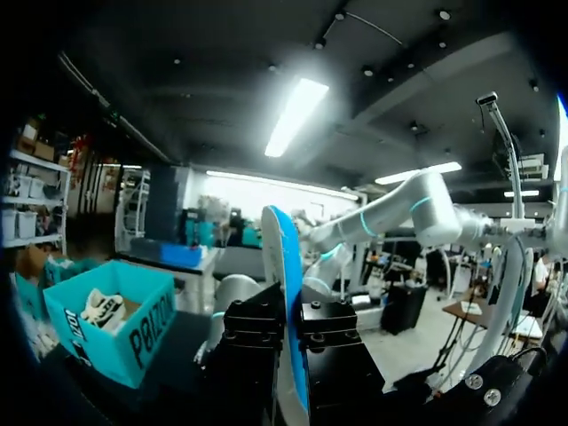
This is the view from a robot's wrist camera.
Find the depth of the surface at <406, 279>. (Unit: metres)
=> Around 1.96 meters.
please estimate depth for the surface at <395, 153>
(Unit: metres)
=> Around 3.45 meters.
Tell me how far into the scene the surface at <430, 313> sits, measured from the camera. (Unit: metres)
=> Around 1.99 meters.
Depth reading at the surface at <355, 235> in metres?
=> Around 0.56 meters.
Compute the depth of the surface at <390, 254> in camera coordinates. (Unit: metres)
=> Around 2.03 meters.
